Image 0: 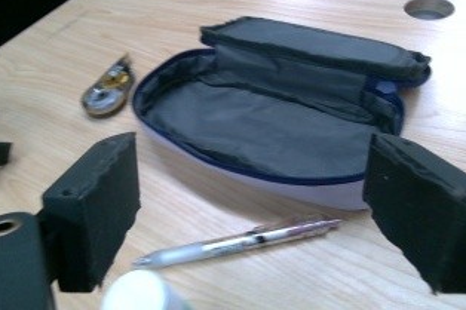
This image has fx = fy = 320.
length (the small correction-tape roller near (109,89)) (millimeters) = 72
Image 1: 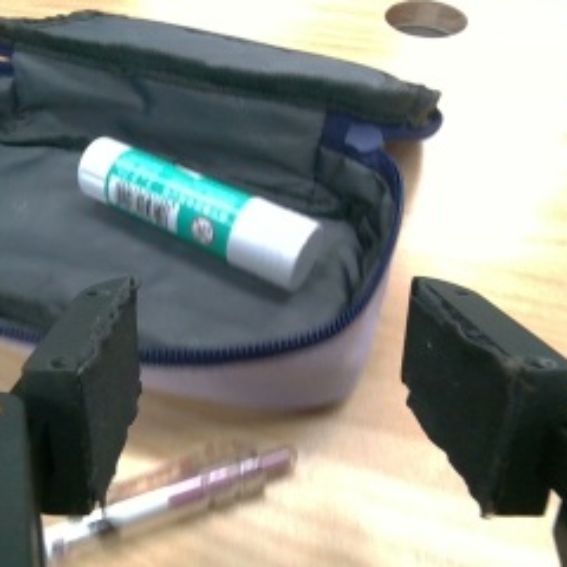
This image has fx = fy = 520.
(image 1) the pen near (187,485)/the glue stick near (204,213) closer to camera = pen
